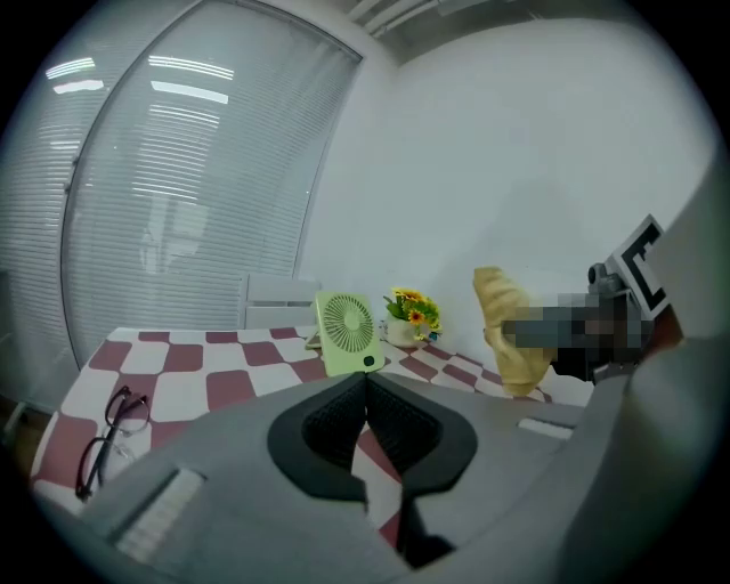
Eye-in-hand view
Where along the depth axis is point (286,397), counting from the camera? -> 7.0 centimetres.
Say how far point (486,380) is from point (286,397). -> 44.6 centimetres.
Which one is more in the foreground, point (439,139) or point (502,274)? -> Point (502,274).
Estimate the distance from the camera to point (395,333). -> 45.2 centimetres.
Camera distance of point (269,353)? -> 28.5 centimetres.
Quick one: point (509,372) or point (486,380), which is farther out from the camera? -> Point (486,380).
